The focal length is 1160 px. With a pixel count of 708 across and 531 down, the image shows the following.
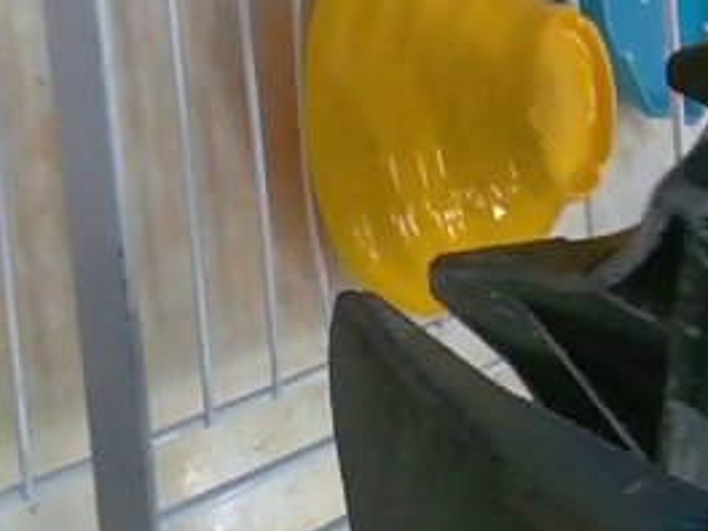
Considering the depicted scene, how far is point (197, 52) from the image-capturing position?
0.33m

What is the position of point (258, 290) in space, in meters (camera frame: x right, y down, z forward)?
(-0.030, 0.007, 0.350)

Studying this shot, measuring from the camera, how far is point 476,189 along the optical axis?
1.071 ft

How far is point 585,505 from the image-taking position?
8.6cm

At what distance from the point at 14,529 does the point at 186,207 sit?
0.10 metres

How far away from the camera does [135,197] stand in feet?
1.00

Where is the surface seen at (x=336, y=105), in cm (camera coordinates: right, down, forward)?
(-0.6, -4.4, 32.2)

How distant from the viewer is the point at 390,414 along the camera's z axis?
4.74 inches

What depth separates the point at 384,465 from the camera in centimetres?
12.4

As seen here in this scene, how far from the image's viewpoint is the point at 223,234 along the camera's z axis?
0.34 metres

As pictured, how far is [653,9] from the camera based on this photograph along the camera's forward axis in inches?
22.69

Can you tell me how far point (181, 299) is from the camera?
320 millimetres

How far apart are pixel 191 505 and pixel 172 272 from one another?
6.4cm

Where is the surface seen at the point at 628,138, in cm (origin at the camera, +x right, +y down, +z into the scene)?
(12.5, -6.2, 58.6)
